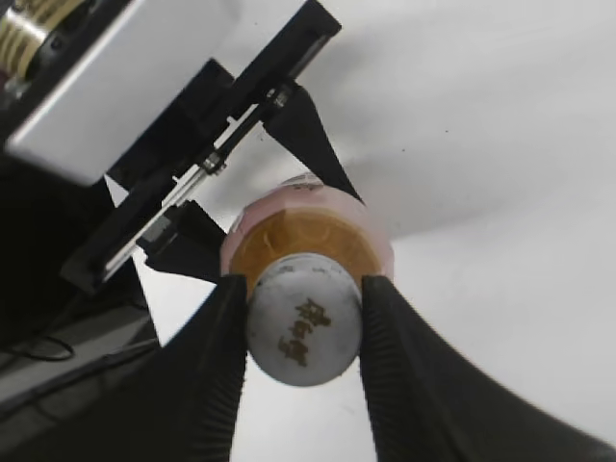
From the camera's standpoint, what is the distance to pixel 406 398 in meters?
0.074

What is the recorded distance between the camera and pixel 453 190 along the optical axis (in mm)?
315

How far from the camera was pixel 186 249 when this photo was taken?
195mm

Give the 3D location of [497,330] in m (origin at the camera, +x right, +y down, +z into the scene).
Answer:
(0.126, 0.079, 0.320)

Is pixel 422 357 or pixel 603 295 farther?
pixel 603 295

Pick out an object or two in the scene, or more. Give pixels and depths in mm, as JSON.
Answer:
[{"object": "cap", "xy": [303, 320], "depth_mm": 99}]

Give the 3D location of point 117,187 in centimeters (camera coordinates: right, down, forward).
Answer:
(-13.3, -1.8, 32.9)

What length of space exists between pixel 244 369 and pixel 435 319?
0.237 meters

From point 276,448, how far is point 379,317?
11.09 inches

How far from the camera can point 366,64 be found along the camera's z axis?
0.312 meters

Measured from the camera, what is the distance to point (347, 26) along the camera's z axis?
311 mm

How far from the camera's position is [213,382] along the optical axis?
0.079 metres

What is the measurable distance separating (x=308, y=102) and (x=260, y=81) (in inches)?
0.80

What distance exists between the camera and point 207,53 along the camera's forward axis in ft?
0.385

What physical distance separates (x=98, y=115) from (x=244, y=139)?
0.208 m

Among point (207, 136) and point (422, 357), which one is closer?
point (422, 357)

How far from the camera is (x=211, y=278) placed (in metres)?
0.206

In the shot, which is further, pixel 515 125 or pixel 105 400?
pixel 515 125
